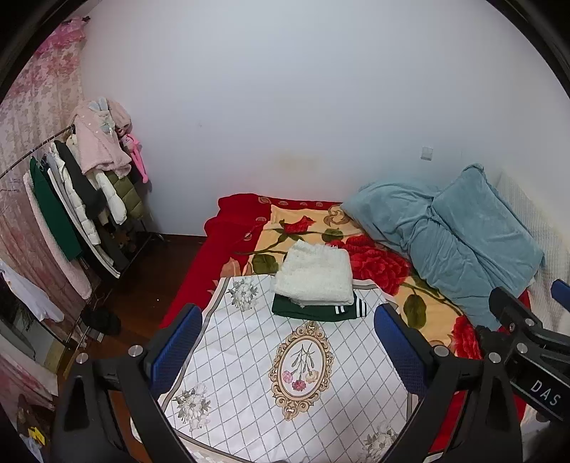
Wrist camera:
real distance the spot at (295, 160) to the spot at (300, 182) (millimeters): 157
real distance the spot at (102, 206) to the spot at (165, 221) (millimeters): 829
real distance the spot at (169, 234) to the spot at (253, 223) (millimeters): 1183
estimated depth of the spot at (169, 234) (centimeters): 192.8
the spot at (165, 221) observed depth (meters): 1.821
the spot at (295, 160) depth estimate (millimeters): 1280
